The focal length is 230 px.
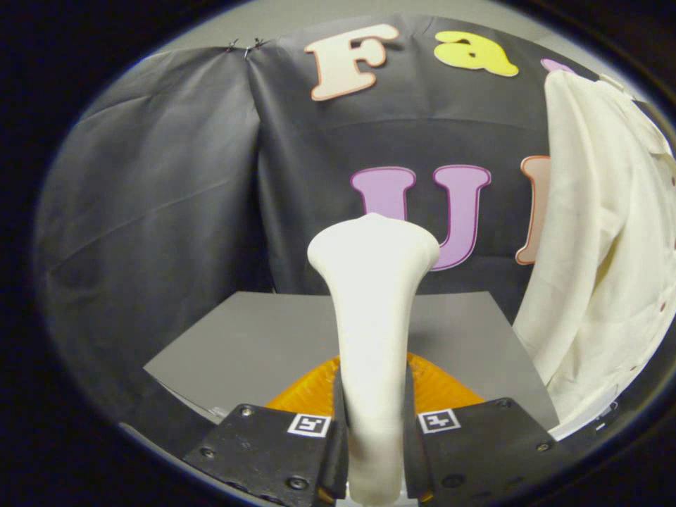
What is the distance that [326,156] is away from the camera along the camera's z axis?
0.51 m

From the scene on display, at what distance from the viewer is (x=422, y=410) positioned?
6.7 centimetres

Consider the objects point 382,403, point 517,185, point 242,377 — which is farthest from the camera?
point 517,185

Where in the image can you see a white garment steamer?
(371, 310)

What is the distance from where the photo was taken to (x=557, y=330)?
14.3cm

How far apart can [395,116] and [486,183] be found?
26.9cm

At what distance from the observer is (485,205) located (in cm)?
42.3

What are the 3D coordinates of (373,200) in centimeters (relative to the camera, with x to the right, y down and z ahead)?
(8.0, -14.3, 52.0)

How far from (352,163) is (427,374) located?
0.51m

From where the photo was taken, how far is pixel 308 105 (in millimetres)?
464

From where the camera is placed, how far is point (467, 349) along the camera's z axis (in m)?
0.21

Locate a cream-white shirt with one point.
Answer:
[607, 246]

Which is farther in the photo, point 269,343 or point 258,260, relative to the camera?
point 258,260

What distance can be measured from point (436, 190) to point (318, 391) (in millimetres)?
492

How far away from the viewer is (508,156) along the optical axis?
0.36m

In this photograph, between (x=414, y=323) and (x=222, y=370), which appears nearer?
(x=222, y=370)

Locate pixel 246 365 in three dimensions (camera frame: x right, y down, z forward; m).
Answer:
(-0.119, 0.152, 0.237)

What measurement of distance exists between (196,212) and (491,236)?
2.159ft

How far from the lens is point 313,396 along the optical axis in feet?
0.29
